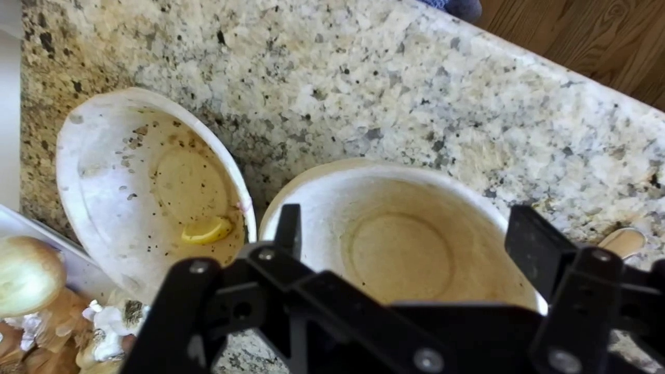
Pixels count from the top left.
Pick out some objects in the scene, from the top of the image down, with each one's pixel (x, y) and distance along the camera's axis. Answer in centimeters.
- white bowl: [134, 167]; 37.9 cm
- yellow lemon wedge: [209, 230]; 35.8 cm
- white bowl: [396, 232]; 31.4 cm
- wooden spoon: [625, 242]; 25.7 cm
- onion: [32, 274]; 41.1 cm
- white tray: [84, 277]; 46.6 cm
- onion: [63, 319]; 46.4 cm
- garlic bulb: [30, 324]; 48.0 cm
- garlic bulb: [116, 325]; 41.3 cm
- onion: [11, 351]; 47.9 cm
- onion: [84, 359]; 45.0 cm

